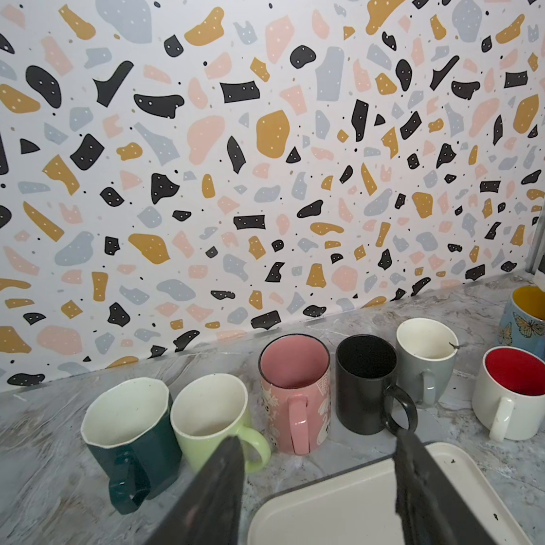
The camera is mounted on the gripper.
(1) which direction does the blue butterfly mug located at (535, 322) need to be dragged to reach the dark green mug located at (142, 412), right or left?
Solution: left
(2) Horizontal direction for moving the blue butterfly mug located at (535, 322) to the light green mug located at (210, 414)? (left/right)
Solution: left
(3) Is the pink mug located at (295, 357) less than 4.7 inches wide? Answer yes or no.
Solution: yes
(4) Which way must the black mug located at (366, 357) move to reach the dark green mug located at (142, 412), left or right?
Solution: left
(5) To put the blue butterfly mug located at (535, 322) where the pink mug located at (295, 357) is, should it go right or left in the photo?
Solution: left
(6) which way does the blue butterfly mug located at (535, 322) move in the image to get to the light green mug located at (210, 414), up or down?
Solution: down
